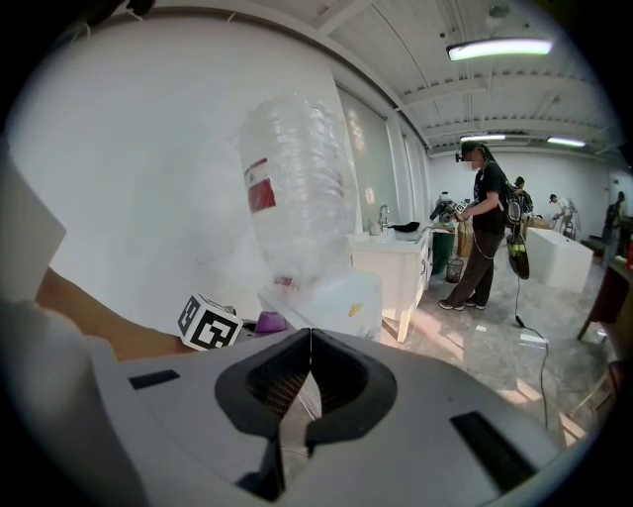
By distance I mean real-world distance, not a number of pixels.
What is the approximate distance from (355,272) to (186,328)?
41.4cm

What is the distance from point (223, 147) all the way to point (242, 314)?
80.8 cm

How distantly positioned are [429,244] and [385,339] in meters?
0.985

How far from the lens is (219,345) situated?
17.1 centimetres

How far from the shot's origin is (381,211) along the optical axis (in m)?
1.284

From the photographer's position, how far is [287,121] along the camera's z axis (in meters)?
0.242

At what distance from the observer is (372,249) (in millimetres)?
984

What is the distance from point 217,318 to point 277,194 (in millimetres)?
237

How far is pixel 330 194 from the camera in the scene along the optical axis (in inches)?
11.37

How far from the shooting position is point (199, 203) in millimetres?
515

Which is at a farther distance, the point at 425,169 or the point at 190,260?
the point at 425,169

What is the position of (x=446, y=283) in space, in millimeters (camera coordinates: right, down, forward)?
(1673, 362, 1528)

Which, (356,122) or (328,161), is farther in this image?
(356,122)

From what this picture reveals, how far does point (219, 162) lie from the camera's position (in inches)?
21.14

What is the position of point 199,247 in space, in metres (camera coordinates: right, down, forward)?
(-0.491, -0.035, 0.535)

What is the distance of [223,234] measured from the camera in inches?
23.39

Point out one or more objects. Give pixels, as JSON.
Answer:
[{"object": "person", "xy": [485, 233]}]

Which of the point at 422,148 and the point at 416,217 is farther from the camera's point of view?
the point at 422,148
